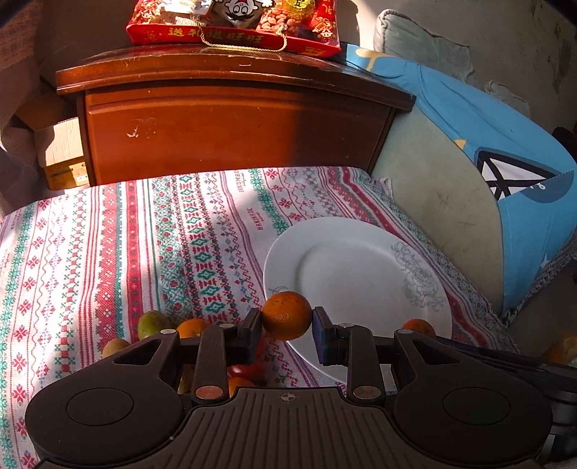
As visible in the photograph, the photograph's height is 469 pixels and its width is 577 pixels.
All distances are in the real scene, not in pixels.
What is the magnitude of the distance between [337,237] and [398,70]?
0.328 meters

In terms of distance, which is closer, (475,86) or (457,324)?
(457,324)

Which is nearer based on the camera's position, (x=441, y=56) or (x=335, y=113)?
(x=335, y=113)

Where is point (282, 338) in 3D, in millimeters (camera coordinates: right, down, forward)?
(-4, 48, 138)

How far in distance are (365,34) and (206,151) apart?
2.085 ft

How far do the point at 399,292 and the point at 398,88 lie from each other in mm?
309

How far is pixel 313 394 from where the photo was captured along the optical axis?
6.0 centimetres

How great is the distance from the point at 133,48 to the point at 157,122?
218mm

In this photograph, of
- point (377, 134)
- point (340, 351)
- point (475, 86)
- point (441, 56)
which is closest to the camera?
point (340, 351)

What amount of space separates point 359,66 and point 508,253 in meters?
0.437

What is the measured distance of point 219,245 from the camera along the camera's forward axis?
0.854 ft

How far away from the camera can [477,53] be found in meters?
0.628

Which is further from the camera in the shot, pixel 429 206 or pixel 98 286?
pixel 429 206

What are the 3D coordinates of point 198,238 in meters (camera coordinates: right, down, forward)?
(-0.091, -0.011, 0.258)

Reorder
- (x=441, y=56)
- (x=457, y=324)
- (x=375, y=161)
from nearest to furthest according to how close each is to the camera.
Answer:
(x=457, y=324), (x=375, y=161), (x=441, y=56)

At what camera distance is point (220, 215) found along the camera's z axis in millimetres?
294

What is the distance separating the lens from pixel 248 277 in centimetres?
24.7

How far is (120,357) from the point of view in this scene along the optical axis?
70 millimetres

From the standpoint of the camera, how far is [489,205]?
0.267 meters

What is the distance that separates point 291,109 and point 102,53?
34.1 centimetres

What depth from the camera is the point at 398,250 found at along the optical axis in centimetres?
30.8

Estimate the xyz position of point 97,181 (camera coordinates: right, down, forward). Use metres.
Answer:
(-0.260, -0.092, 0.287)

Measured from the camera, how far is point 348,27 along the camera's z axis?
556 mm
